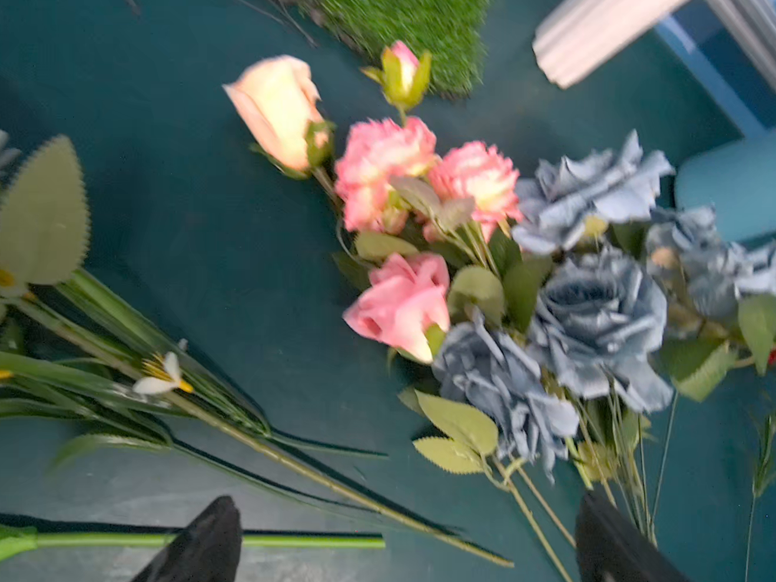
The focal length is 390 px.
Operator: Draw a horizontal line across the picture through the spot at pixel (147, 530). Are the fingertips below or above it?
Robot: above
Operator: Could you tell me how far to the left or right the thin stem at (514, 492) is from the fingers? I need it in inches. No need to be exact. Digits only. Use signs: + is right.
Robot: 3
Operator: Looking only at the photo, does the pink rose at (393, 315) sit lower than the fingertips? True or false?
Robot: false
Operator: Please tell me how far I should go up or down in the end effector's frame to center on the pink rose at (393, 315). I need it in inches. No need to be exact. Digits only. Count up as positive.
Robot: -1
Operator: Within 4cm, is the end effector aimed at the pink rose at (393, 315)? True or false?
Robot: true
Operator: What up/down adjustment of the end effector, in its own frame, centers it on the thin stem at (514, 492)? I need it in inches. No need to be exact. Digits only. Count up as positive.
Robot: -6
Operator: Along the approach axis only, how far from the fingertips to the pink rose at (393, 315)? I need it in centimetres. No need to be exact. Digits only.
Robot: 11
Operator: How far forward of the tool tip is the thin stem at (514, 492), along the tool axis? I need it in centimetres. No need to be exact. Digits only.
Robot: 12
